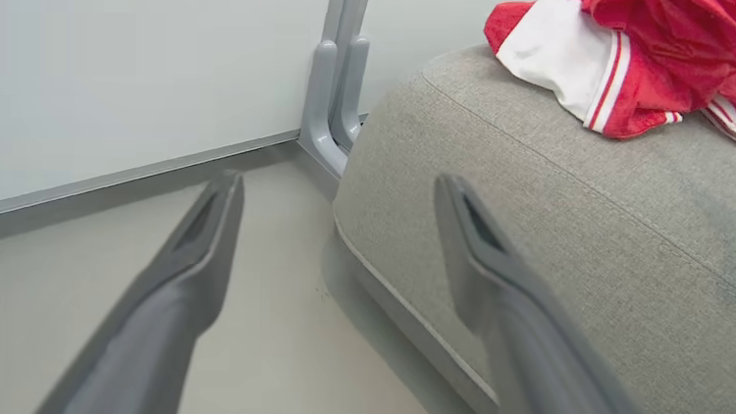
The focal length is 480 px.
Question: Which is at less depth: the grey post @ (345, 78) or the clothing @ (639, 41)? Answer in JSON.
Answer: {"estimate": "clothing"}

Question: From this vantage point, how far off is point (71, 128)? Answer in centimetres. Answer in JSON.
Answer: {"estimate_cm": 50.9}

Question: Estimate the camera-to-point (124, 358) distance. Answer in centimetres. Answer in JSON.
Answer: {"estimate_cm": 6.8}

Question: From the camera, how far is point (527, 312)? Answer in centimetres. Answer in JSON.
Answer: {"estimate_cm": 8.0}

